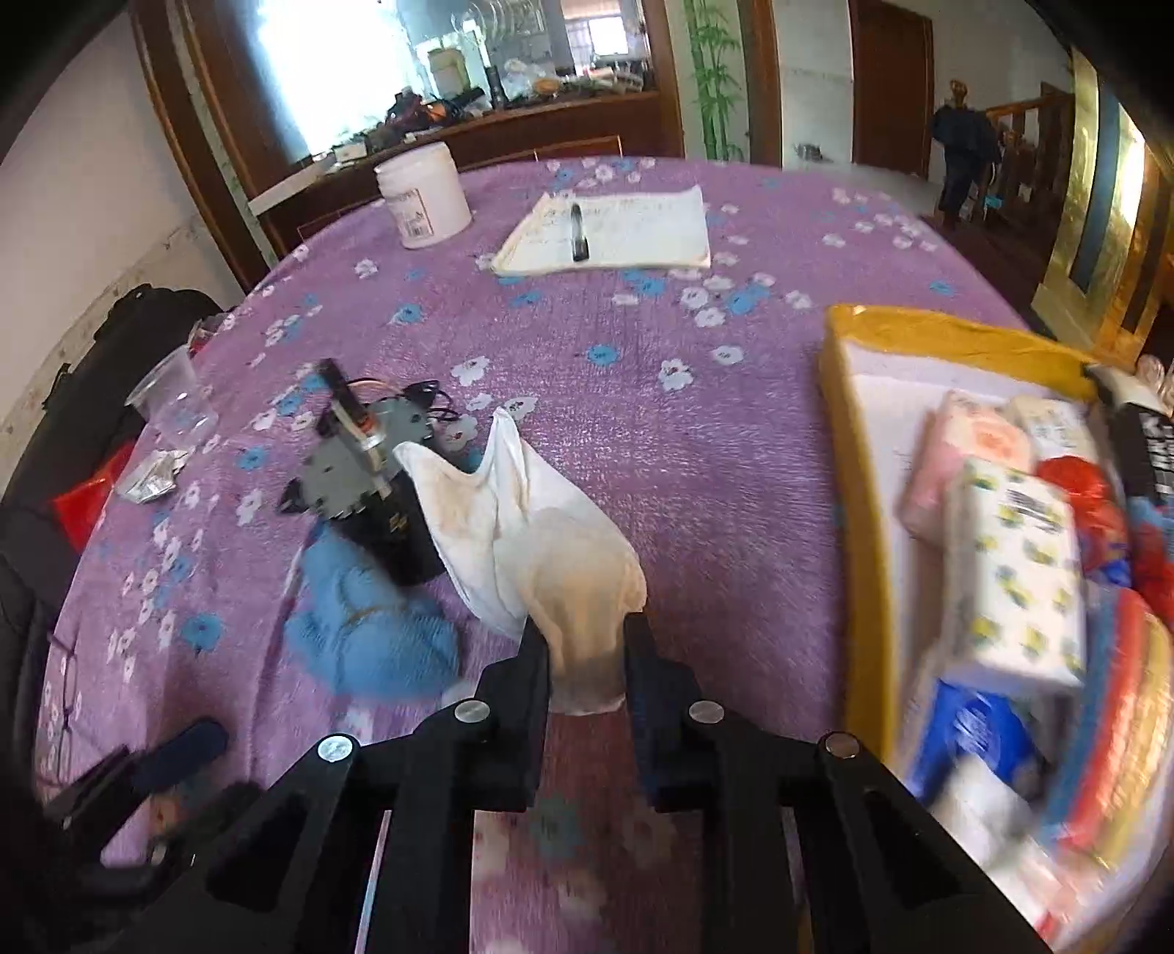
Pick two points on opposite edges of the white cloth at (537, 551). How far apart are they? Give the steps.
Actual span ≈ 5.2 cm
Opposite edges: (469, 607), (595, 504)
Span in pixels = √((595 - 469)² + (607 - 504)²) = 163 px
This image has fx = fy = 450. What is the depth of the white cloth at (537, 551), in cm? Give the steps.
Distance = focal length · actual span / span in pixels = 450 · 5.2 / 163 = 14.4 cm
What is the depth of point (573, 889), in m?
0.10
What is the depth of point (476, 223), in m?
0.42
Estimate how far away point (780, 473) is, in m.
0.18
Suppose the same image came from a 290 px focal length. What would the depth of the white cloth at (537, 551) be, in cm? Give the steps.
Distance = focal length · actual span / span in pixels = 290 · 5.2 / 163 = 9.3 cm
